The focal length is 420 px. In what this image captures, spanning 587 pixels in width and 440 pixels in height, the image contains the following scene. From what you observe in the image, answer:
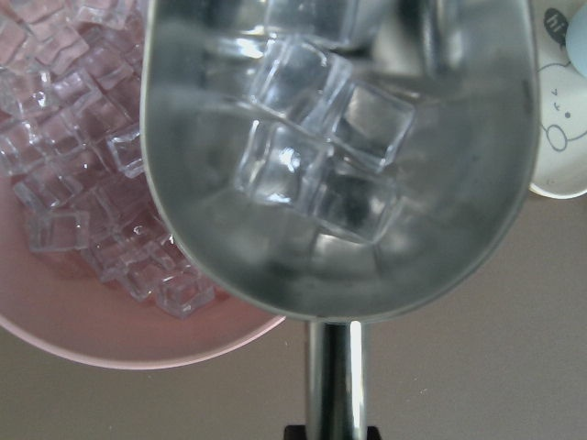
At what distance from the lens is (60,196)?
22.3 centimetres

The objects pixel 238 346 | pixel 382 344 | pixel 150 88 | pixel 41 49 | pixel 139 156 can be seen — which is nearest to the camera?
pixel 150 88

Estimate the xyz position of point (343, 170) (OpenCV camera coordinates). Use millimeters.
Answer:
(14, -13, 120)

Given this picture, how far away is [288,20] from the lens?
113 millimetres

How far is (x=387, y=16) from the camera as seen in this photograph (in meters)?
0.117

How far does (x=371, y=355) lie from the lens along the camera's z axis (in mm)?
279

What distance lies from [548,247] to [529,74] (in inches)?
8.01

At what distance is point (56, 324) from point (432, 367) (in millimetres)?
223

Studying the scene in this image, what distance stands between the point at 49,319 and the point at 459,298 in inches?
9.39

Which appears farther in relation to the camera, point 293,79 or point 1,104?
point 1,104

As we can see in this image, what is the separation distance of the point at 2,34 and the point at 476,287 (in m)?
0.297

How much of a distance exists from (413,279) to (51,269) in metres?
0.189

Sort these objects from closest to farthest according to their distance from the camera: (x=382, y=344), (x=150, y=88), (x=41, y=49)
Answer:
(x=150, y=88), (x=41, y=49), (x=382, y=344)

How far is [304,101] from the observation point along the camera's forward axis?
115mm

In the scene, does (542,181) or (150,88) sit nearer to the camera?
(150,88)

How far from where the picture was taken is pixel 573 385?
0.932 feet

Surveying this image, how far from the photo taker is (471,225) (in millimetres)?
123

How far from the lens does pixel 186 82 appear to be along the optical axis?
11.2 cm

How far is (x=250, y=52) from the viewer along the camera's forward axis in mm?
114

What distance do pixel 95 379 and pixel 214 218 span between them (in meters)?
0.212

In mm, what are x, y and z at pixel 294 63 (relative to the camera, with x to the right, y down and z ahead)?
(0, -42, 114)

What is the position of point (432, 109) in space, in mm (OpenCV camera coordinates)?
(40, -32, 123)

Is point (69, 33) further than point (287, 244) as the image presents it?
Yes
